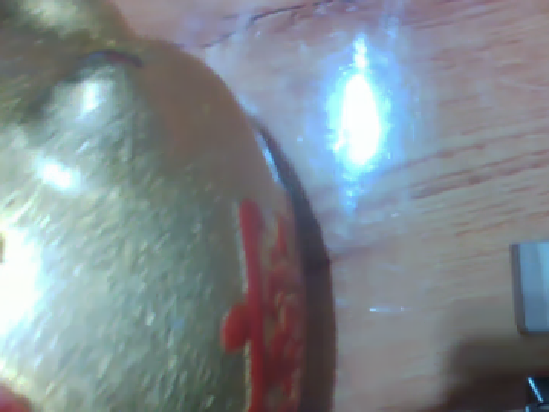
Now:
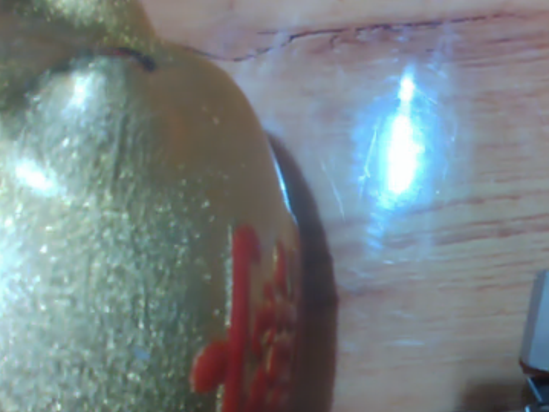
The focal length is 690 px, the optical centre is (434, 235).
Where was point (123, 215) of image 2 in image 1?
[144, 202]
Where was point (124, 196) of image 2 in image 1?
[142, 186]
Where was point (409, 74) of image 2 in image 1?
[368, 42]
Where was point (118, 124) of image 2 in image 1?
[129, 122]
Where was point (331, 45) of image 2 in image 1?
[291, 22]
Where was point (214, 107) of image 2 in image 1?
[201, 97]
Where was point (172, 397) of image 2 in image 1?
[207, 358]
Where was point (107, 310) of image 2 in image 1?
[143, 287]
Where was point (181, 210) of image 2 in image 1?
[191, 193]
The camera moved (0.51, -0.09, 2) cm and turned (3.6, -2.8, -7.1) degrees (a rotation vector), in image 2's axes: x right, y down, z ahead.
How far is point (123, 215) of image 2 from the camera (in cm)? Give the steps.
In image 1: (144, 202)
Lens distortion: small
Without the rotation = (144, 202) rotated by (-3.6, 2.8, 7.1) degrees = (187, 213)
Parallax in x = 187 - 123 = 64 px
Pixels from centre = 187 - 434 = -247 px
Depth = (focal length * move right - pixels from centre * move ahead) / parallax = (690 * 0.51 - (-247) * 2) / 64 = (351.9 - (-494)) / 64 = 845.9 / 64 = 13.2 cm
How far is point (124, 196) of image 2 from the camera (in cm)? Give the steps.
In image 1: (142, 186)
Lens distortion: small
Without the rotation = (142, 186) rotated by (-3.6, 2.8, 7.1) degrees = (187, 197)
Parallax in x = 187 - 124 = 63 px
Pixels from centre = 187 - 434 = -247 px
Depth = (focal length * move right - pixels from centre * move ahead) / parallax = (690 * 0.51 - (-247) * 2) / 63 = (351.9 - (-494)) / 63 = 845.9 / 63 = 13.4 cm
